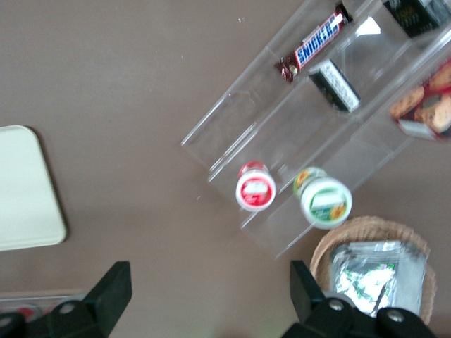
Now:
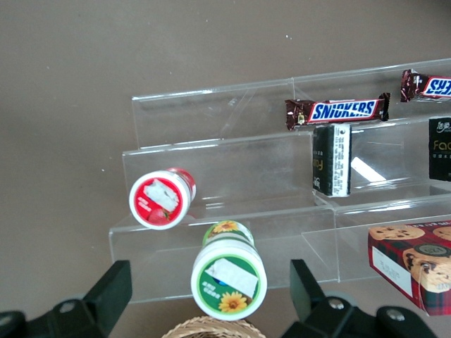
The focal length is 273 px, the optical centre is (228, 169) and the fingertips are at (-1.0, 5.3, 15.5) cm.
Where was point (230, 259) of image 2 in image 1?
[319, 192]
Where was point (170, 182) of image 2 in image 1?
[255, 177]
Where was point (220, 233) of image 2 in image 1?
[303, 182]
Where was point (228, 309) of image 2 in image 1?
[337, 215]
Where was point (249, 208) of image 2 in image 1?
[305, 154]
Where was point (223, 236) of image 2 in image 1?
[306, 183]
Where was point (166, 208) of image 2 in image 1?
[264, 191]
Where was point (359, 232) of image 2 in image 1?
[384, 115]
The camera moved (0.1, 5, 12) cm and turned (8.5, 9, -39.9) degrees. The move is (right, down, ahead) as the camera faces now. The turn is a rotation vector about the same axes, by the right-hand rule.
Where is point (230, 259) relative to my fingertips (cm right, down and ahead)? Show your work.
In image 1: (319, 192)
Lens distortion: small, but there's too little parallax to triangulate reliably
Depth ≈ 19.0 cm
Right of the camera = (x − centre x) × depth / focal length = (230 − 228) × 19.0 / 273 = 0.1 cm
Down from the camera = (y − centre y) × depth / focal length = (259 − 169) × 19.0 / 273 = 6.3 cm
Offset = (right, down, depth) − fingertips = (0.1, 6.3, 19.0) − (-1.0, 5.3, 15.5) = (1.1, 1.0, 3.5) cm
Between the fingers? no
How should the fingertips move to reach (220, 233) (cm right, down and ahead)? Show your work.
In image 1: (303, 182)
Lens distortion: small, but there's too little parallax to triangulate reliably
Depth ≈ 23.8 cm
Right of the camera = (x − centre x) × depth / focal length = (220 − 228) × 23.8 / 273 = -0.7 cm
Down from the camera = (y − centre y) × depth / focal length = (233 − 169) × 23.8 / 273 = 5.6 cm
Offset = (right, down, depth) − fingertips = (-0.7, 5.6, 23.8) − (-1.0, 5.3, 15.5) = (0.3, 0.3, 8.3) cm
Between the fingers? no
